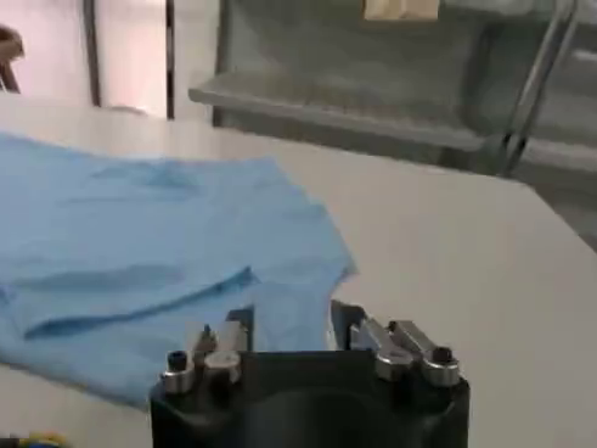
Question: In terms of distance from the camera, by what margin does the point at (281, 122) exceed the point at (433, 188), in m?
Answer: From the viewpoint, the point at (281, 122) is farther than the point at (433, 188) by approximately 0.98 metres.

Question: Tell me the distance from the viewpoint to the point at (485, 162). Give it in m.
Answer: The estimated depth of the point at (485, 162) from the camera is 1.21 metres.

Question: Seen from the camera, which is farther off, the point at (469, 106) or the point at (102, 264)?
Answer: Between the point at (469, 106) and the point at (102, 264), the one lying at greater depth is the point at (469, 106).

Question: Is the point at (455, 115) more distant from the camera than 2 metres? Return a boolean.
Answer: false

